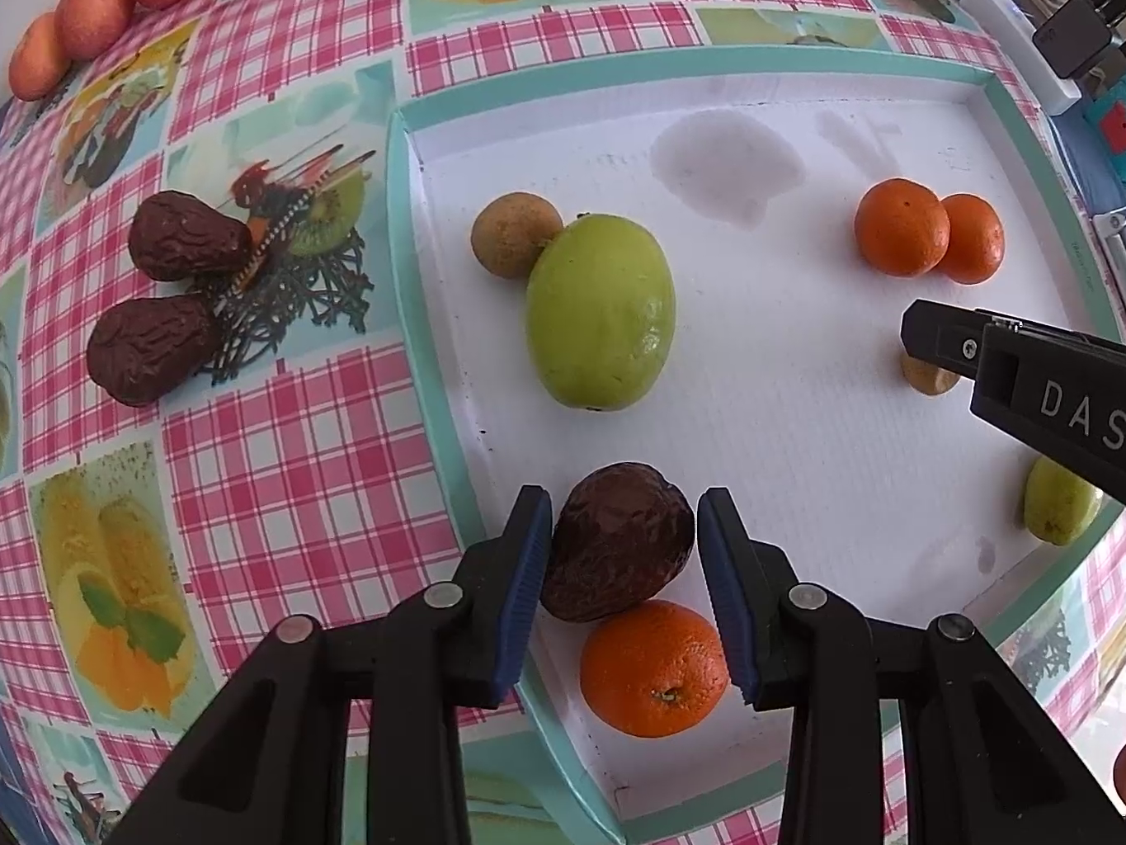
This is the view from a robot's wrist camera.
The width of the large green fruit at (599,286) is 3.6 centimetres.
